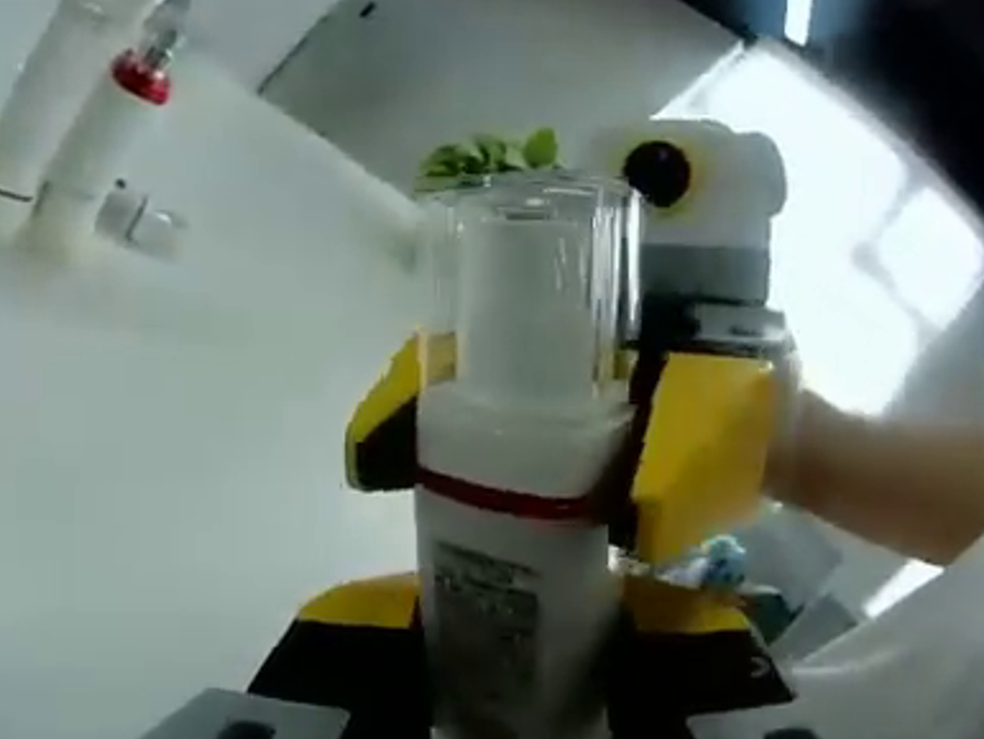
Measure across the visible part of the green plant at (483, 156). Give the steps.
True size ~ 28.7 cm
Endpoints: (422, 167), (556, 143)
Size in pixels = sqrt((556 - 422)**2 + (167 - 143)**2) = 136 px
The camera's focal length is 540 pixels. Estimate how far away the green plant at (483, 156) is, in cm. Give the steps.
Distance = focal length * true size / size in pixels = 540 * 28.7 / 136 = 114.0 cm
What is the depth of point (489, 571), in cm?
7.3
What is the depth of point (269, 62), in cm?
234.8
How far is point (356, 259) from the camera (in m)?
0.76
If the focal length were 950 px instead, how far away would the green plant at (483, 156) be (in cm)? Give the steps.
Distance = focal length * true size / size in pixels = 950 * 28.7 / 136 = 200.5 cm
